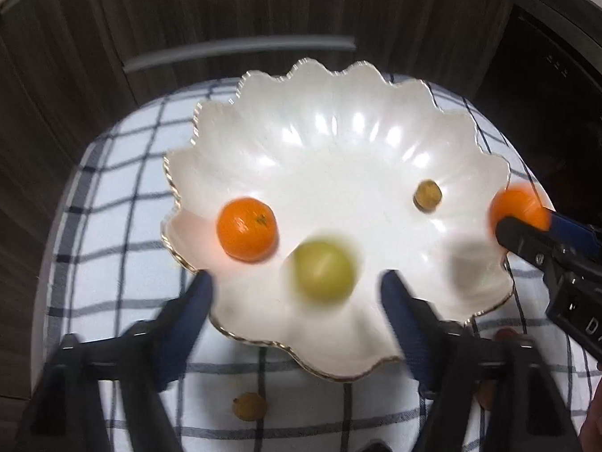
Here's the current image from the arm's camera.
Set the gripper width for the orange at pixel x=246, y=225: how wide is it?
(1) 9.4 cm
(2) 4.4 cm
2
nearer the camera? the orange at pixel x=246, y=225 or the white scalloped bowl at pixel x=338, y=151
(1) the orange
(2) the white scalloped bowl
1
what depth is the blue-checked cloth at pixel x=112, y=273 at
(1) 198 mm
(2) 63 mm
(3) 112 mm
1
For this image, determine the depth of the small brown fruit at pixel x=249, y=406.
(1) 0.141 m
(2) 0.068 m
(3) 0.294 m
1
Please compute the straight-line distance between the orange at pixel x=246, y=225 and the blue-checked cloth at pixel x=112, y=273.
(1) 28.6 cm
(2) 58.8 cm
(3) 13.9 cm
3
